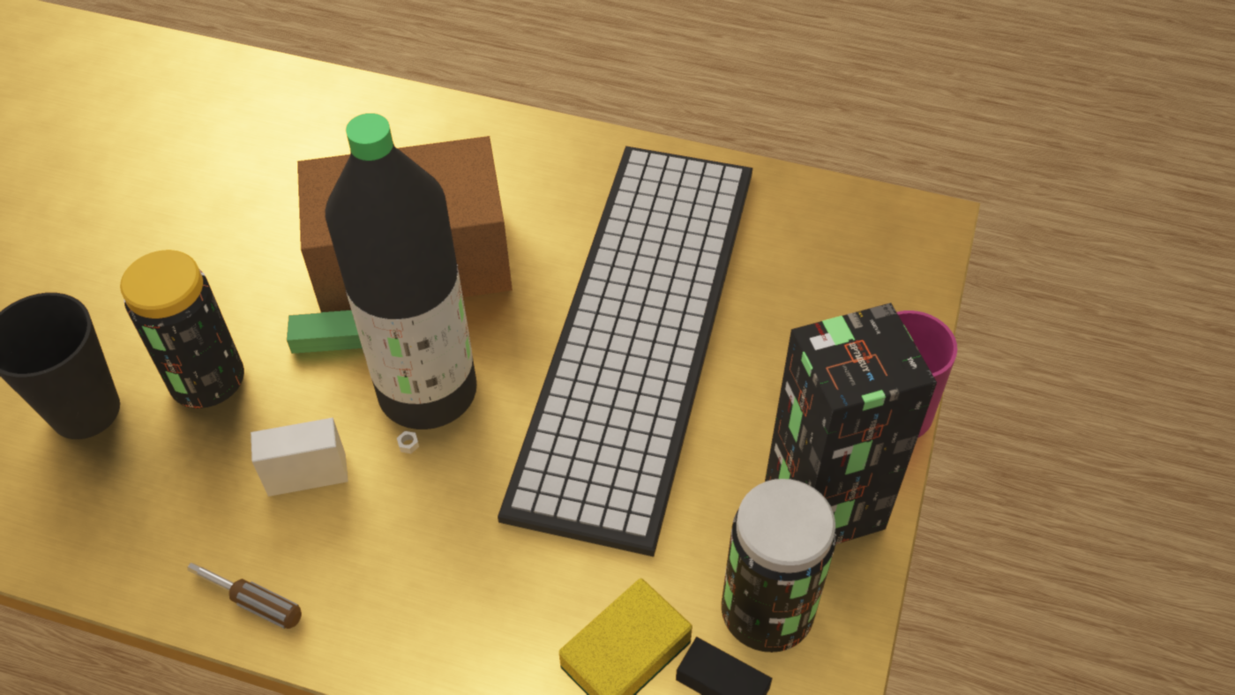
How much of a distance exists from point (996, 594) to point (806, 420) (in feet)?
3.493

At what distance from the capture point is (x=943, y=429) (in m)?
1.990

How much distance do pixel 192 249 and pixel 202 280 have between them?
211 millimetres

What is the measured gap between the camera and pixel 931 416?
104.8 centimetres

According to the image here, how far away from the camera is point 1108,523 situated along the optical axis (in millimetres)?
1888

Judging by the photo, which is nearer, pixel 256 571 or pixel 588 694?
pixel 588 694

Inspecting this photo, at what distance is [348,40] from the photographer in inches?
100.61

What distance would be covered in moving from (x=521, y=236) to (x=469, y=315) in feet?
0.344

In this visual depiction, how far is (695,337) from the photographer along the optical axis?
111.0cm

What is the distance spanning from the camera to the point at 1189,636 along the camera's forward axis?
1.780 meters

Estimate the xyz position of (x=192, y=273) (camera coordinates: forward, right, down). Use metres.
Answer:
(0.993, -0.337, -0.058)

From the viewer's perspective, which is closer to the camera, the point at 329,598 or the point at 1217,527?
the point at 329,598

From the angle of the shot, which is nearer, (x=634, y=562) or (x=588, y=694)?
(x=588, y=694)

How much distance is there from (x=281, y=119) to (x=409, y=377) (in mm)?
431

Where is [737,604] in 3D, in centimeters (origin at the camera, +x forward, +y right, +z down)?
(91.2, 8.7, 18.7)

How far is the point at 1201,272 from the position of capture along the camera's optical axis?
217.6 cm

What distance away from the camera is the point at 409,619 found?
3.185ft
